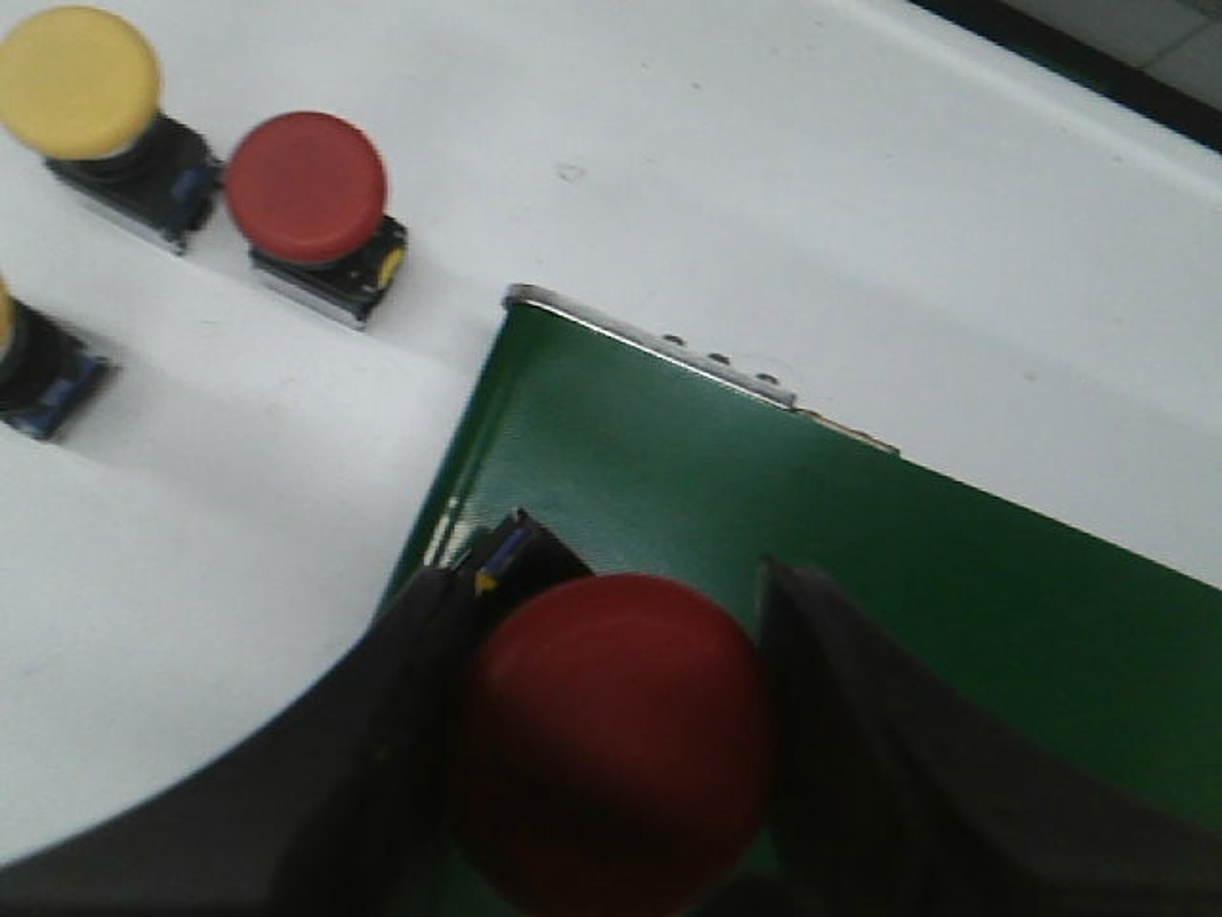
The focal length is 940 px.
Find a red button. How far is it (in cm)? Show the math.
Position in the image: (615, 747)
Opposite edges: (453, 745), (772, 745)
Size in the image = 772 - 453 = 319 px
Actual size: about 3.5 cm
Depth = focal length * actual size / size in the image = 940 * 3.5 / 319 = 10.3 cm
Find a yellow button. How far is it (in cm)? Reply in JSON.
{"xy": [77, 81], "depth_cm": 22.7}
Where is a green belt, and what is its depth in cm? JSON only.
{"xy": [993, 575], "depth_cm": 25.3}
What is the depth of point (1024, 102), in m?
0.36
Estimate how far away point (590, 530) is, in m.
0.24
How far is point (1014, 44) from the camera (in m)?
0.36
